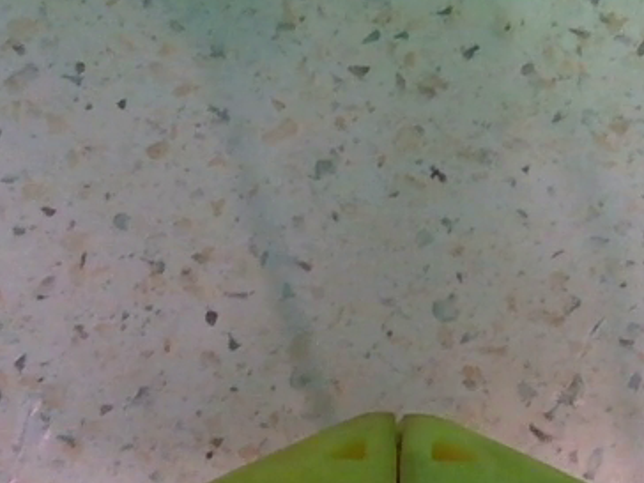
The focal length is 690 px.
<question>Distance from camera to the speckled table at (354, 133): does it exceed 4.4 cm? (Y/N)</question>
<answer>Y</answer>
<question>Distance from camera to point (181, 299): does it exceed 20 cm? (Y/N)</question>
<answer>N</answer>
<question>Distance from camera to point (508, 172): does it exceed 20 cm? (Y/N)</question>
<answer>N</answer>
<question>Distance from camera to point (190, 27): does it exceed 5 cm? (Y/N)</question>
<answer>Y</answer>
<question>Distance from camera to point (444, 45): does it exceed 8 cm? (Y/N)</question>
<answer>Y</answer>
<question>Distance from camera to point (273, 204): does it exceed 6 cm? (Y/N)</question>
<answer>Y</answer>
